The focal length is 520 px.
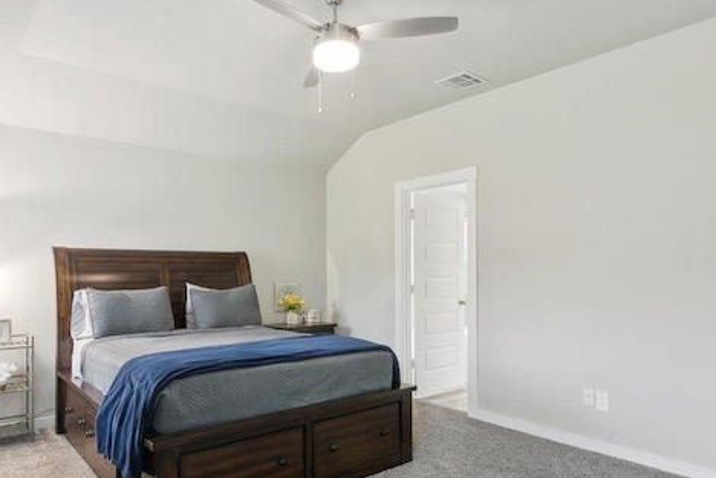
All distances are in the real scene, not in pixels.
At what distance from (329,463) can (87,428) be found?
1556 millimetres

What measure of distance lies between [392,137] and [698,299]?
9.81 ft

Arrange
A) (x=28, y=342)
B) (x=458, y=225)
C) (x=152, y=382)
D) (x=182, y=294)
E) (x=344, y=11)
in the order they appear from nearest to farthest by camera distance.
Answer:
(x=152, y=382) → (x=344, y=11) → (x=28, y=342) → (x=182, y=294) → (x=458, y=225)

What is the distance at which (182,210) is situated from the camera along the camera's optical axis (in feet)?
16.1

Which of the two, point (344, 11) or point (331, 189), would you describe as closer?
point (344, 11)

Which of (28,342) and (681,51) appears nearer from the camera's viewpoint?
(681,51)

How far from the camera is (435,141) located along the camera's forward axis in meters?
4.68

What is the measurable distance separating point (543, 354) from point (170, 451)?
8.86 ft

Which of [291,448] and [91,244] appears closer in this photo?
[291,448]

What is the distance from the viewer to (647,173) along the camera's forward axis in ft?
10.9

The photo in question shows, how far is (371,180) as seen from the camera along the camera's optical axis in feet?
17.6

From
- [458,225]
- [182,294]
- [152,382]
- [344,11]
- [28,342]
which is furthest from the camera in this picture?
[458,225]

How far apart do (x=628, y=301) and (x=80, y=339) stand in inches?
154

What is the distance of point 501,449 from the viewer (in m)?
3.49

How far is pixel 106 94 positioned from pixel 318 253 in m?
2.76

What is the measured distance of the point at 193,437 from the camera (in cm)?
235

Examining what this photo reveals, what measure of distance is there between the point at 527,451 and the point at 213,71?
134 inches

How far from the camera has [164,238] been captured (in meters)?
4.76

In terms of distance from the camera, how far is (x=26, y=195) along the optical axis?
4.07 meters

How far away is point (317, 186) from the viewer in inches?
234

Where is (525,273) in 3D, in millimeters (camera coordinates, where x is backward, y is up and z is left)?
(-3952, -269, -1282)

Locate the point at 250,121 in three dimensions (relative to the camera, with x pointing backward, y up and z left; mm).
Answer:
(-4698, 1044, 971)

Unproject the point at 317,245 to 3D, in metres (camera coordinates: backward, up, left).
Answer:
(-5.89, -0.09, 0.46)
